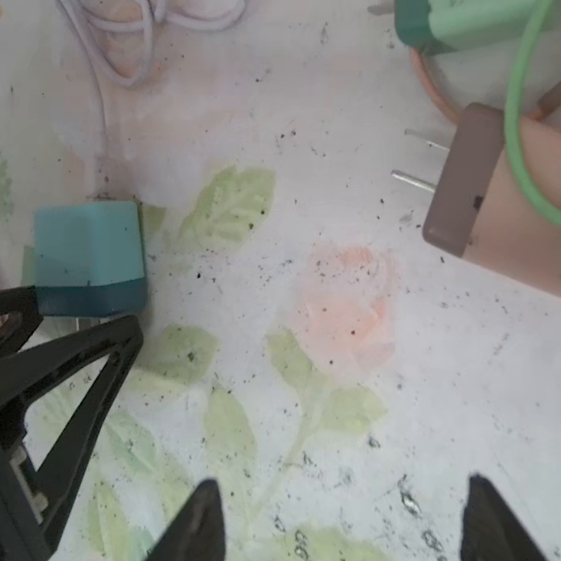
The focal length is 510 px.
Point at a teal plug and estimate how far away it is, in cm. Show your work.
Pixel: (89, 274)
Edge pixels: (33, 266), (143, 254)
Size in pixels = sqrt((143 - 33)^2 + (266 - 254)^2) = 111 px
Actual size: about 4.6 cm
Distance from the camera = focal length * actual size / size in pixels = 510 * 4.6 / 111 = 21.1 cm
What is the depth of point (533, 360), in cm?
16.8
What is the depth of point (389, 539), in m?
0.190
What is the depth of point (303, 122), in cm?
19.8
